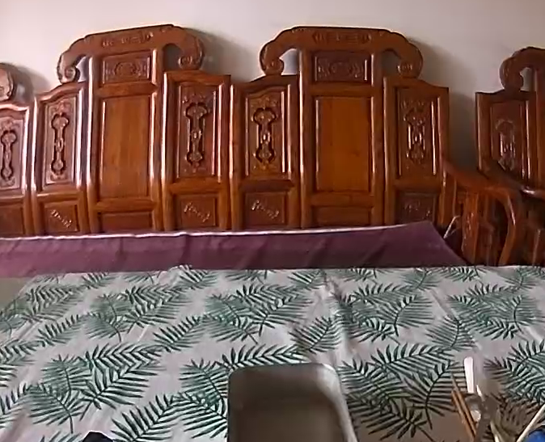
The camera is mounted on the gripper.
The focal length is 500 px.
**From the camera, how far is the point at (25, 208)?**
5 feet.

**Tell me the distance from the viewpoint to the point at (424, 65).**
5 feet.

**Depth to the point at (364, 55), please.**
5 feet.

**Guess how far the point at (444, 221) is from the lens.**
5 feet.

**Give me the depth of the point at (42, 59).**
5 feet.

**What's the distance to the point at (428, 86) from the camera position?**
5 feet.

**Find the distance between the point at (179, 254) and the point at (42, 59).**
3 feet.

